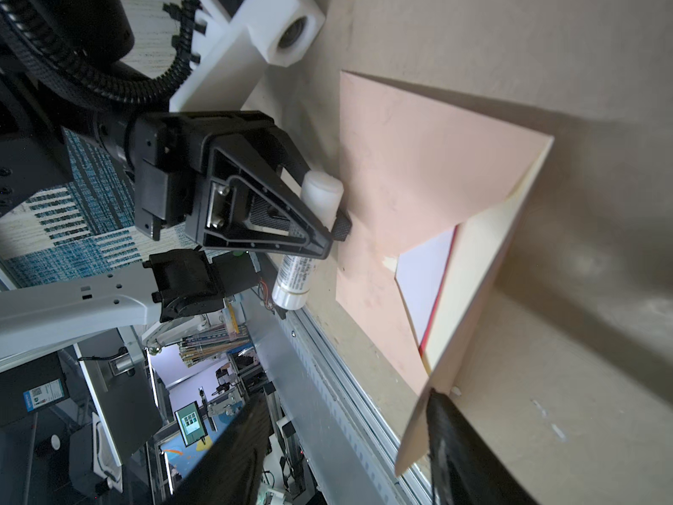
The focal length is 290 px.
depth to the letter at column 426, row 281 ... 143 millimetres
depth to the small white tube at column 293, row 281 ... 193 millimetres
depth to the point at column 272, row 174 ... 161 millimetres
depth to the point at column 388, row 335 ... 195 millimetres
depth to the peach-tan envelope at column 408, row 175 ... 130 millimetres
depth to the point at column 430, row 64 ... 103 millimetres
